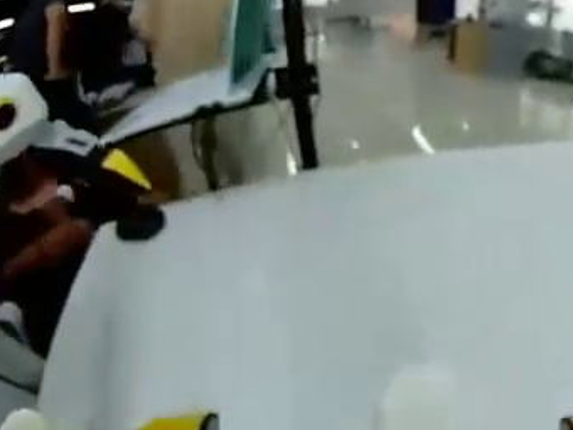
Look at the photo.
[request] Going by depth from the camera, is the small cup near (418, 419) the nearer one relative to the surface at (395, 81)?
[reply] Yes.
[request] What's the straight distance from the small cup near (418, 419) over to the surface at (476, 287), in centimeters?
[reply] 20.0 cm.
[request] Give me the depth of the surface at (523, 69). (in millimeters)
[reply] 3905 mm.
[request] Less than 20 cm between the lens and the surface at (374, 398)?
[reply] No.
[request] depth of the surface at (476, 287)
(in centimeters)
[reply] 32.0 cm.
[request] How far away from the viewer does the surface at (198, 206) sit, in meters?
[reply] 0.568 m.
